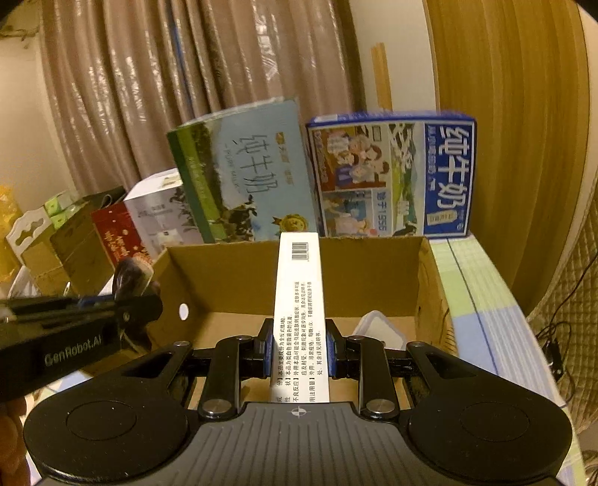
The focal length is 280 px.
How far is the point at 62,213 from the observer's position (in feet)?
3.19

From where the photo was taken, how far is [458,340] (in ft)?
0.97

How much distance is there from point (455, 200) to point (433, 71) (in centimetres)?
24.4

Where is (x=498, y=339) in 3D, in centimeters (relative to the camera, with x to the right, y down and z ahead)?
(25.6, 10.2, 27.7)

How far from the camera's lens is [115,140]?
1157 millimetres

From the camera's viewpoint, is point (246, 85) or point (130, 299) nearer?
point (130, 299)

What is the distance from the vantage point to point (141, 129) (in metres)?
1.16

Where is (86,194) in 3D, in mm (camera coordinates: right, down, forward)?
(-1388, -427, 1428)

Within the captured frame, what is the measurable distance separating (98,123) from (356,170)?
1542 mm

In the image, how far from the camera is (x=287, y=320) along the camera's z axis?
0.12 m

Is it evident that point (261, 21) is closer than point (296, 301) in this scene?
No

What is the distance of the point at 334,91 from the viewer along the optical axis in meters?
1.07

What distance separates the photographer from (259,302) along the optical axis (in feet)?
1.23

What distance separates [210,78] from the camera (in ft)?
3.38

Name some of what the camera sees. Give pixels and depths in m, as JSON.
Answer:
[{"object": "long white carton", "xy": [299, 299], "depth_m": 0.134}, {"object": "checked cloth", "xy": [482, 284], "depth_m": 0.355}]

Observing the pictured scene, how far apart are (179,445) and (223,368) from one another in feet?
0.11

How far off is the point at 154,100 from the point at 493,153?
1.43 meters
